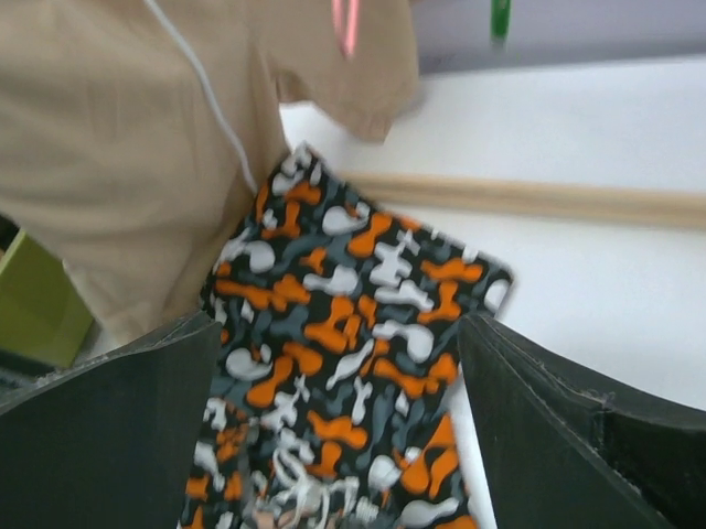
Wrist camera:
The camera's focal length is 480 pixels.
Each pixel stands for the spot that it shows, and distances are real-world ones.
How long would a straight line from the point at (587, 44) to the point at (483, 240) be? 0.311 meters
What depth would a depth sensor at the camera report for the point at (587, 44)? 0.606 meters
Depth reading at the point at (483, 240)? 0.523 meters
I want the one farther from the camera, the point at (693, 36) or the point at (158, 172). the point at (693, 36)
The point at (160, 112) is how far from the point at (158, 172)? 0.049 meters
